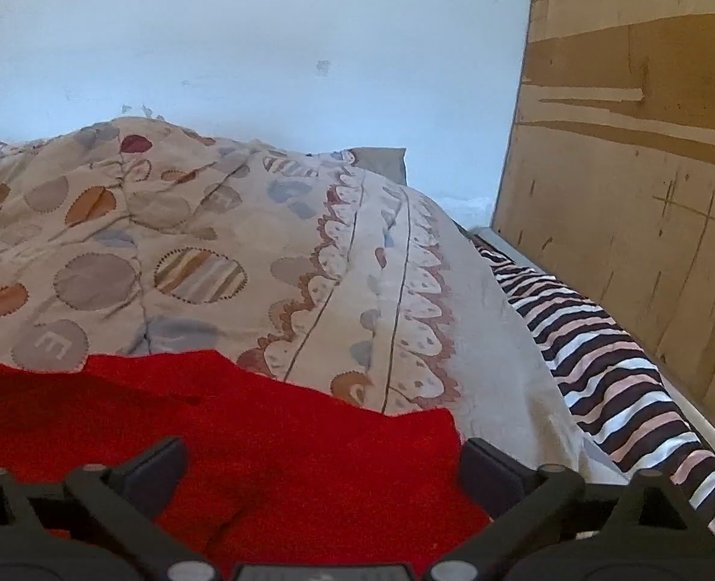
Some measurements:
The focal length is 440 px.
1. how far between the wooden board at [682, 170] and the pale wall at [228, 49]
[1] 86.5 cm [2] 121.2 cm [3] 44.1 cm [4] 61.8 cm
2
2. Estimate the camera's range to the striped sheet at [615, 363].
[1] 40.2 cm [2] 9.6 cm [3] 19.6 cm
1
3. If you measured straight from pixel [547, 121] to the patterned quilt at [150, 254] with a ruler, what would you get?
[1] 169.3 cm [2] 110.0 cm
2
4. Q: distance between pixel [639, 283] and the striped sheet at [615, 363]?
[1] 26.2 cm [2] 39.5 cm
2
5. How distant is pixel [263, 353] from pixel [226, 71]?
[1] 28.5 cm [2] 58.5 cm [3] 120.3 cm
3
